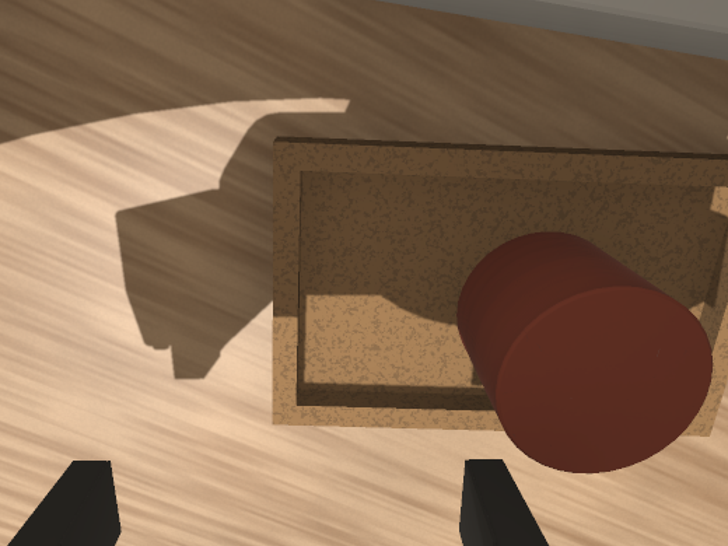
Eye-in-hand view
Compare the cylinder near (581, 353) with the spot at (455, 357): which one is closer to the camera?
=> the cylinder near (581, 353)
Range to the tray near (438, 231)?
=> 14.7 centimetres
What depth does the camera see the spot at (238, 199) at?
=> 14.4 centimetres
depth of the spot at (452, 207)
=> 14.5 centimetres
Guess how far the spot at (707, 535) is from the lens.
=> 19.4 centimetres
